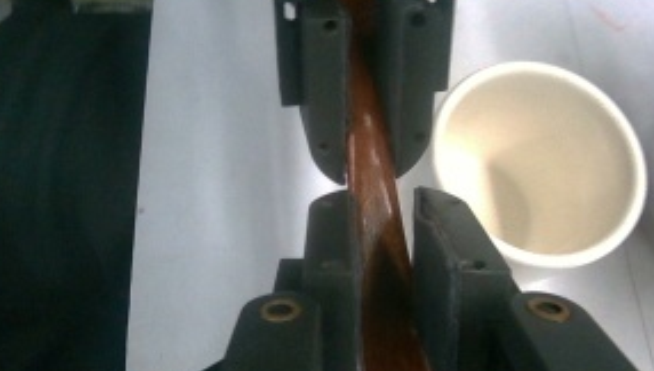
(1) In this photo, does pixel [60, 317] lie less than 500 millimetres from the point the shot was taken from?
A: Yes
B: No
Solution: A
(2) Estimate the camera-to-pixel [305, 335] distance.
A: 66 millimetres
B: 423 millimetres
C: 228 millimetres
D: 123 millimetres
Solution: A
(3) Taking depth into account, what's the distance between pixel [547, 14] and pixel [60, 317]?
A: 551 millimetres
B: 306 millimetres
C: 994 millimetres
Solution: B
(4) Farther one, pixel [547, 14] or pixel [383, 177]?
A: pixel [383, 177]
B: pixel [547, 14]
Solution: B
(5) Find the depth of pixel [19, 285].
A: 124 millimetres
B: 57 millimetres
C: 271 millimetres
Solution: C
